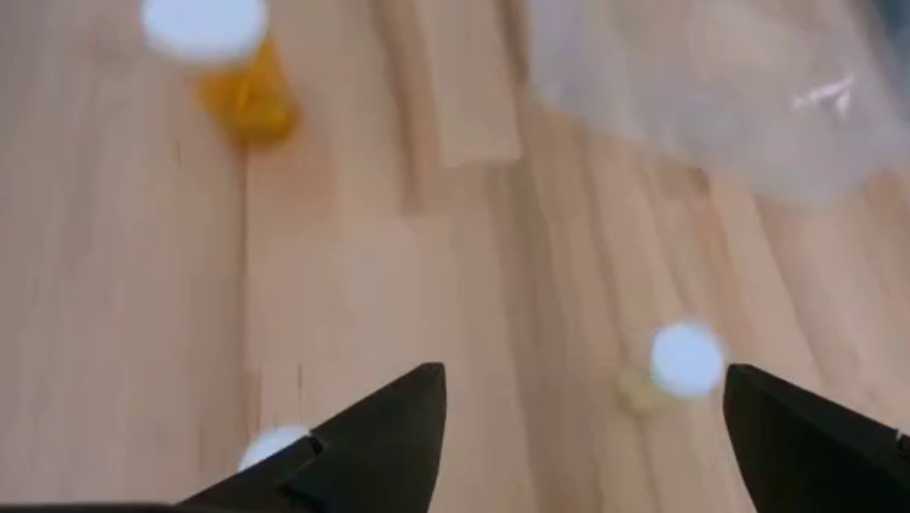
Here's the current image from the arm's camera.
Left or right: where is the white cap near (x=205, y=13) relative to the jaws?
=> left
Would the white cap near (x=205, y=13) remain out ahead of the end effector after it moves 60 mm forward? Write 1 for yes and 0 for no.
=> 1
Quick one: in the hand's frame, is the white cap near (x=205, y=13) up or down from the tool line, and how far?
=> up by 79 mm
